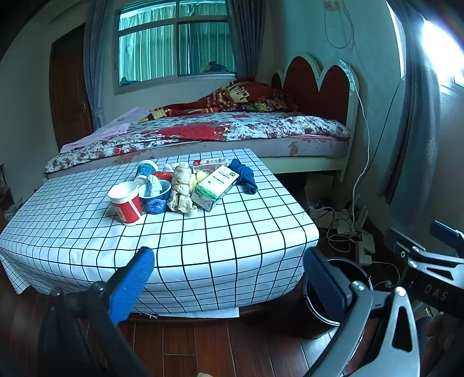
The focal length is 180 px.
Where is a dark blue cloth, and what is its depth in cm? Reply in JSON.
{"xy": [245, 177], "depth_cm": 45.3}
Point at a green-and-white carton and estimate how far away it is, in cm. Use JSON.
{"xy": [216, 187], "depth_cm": 38.5}
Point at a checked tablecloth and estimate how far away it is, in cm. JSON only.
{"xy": [203, 232], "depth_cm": 32.6}
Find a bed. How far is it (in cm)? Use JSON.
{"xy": [232, 130], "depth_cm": 77.4}
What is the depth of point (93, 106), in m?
1.490
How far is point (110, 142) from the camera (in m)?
0.711
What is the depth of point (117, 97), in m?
1.652
